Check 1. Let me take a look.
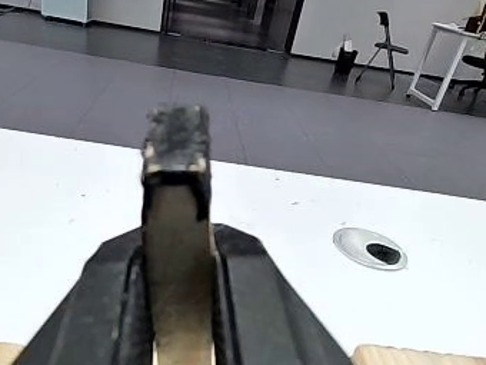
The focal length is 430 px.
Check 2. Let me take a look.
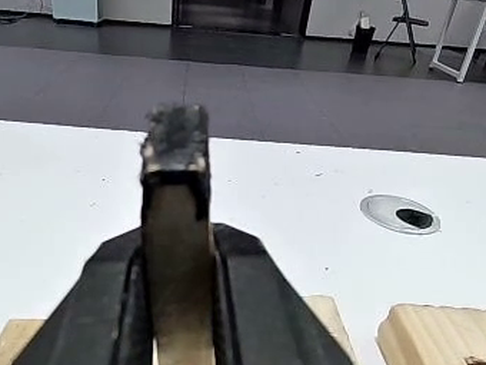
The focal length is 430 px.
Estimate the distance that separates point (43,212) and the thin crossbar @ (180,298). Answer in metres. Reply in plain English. The actual distance between point (43,212) and the thin crossbar @ (180,298) is close to 0.27 metres.
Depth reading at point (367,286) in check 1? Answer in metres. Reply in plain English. Point (367,286) in check 1 lies at roughly 0.33 metres from the camera.
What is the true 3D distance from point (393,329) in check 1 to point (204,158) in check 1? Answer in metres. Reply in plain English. As the crow flies, point (393,329) in check 1 to point (204,158) in check 1 is 0.27 metres.
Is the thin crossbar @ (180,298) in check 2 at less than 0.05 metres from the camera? Nope
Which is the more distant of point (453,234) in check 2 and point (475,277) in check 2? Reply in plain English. Of the pair point (453,234) in check 2 and point (475,277) in check 2, the one farther out is point (453,234) in check 2.
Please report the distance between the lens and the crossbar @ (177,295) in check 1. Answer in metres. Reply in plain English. The camera depth at the crossbar @ (177,295) in check 1 is 0.08 metres.
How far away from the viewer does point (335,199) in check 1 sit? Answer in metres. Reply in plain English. Along the camera's viewing axis, point (335,199) in check 1 is 0.47 metres out.
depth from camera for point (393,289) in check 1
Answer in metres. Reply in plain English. Point (393,289) in check 1 is at a depth of 0.33 metres.
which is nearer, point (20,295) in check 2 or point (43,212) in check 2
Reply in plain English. In the comparison between point (20,295) in check 2 and point (43,212) in check 2, the closer to the camera is point (20,295) in check 2.
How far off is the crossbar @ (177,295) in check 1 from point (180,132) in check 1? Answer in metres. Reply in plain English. Taking depth into account, point (180,132) in check 1 and the crossbar @ (177,295) in check 1 are 0.03 metres apart.
